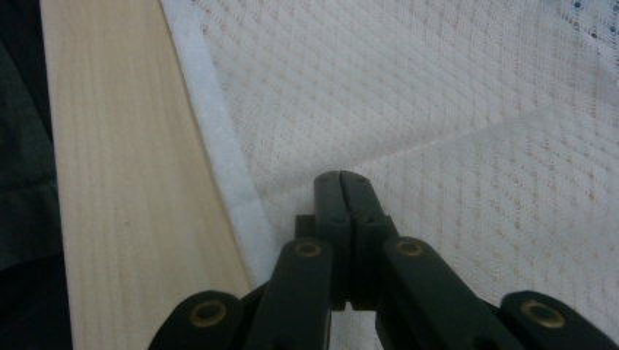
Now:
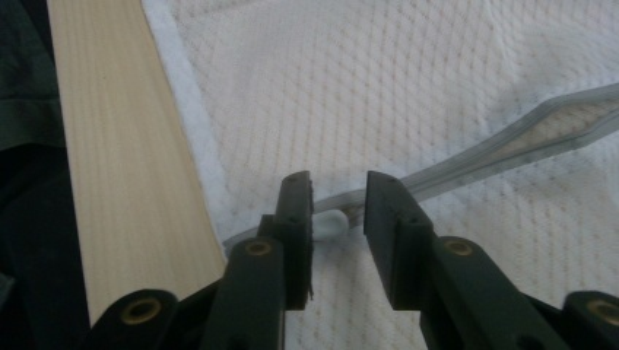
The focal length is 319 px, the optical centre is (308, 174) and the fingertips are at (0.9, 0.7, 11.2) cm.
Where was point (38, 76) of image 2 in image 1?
[28, 153]
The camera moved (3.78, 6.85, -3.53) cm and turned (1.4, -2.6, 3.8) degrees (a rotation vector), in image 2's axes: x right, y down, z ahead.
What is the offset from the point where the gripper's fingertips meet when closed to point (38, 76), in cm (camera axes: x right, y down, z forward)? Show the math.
Same point in image 1: (28, 153)
Lens distortion: small
Corrected for the turn = (28, 153) rotated by (-1.4, 2.6, -3.8) degrees = (52, 179)
Shift in y = 179 − 76 = 103 px
Pixels from centre = 179 − 174 = 5 px
Depth = (focal length × move down − pixels from centre × move ahead) / shift = (319 × 6.85 − 5 × (-3.53)) / 103 = (2185.15 − (-17.65)) / 103 = 2202.8 / 103 = 21.4 cm
Right of the camera ≈ -18.3 cm
Down from the camera ≈ -6.7 cm
From the fingertips = (right, down, depth) − fingertips = (-18.3, -6.7, 21.4) − (0.9, 0.7, 11.2) = (-19.2, -7.4, 10.2) cm
Between the fingers? no
